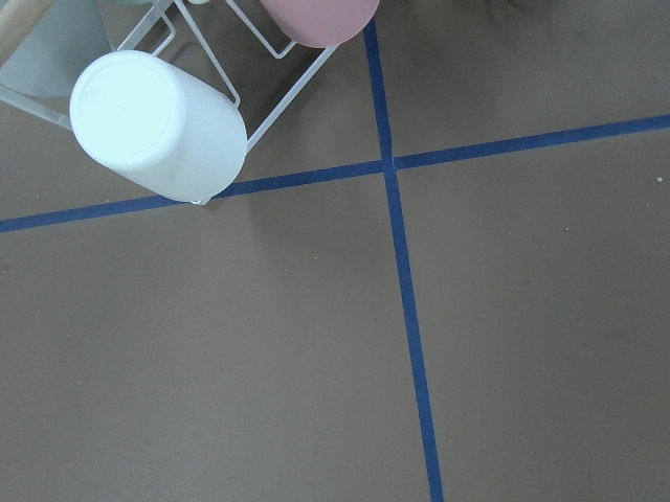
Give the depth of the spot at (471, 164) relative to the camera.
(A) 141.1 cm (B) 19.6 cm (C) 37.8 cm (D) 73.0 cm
(C)
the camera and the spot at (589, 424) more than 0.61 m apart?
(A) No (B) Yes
(A)
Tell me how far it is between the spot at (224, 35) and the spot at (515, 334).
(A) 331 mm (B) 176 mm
(A)
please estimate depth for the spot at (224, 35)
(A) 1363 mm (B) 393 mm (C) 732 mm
(B)
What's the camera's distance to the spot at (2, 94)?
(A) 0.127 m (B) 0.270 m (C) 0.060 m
(B)
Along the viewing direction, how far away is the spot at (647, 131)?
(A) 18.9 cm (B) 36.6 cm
(B)
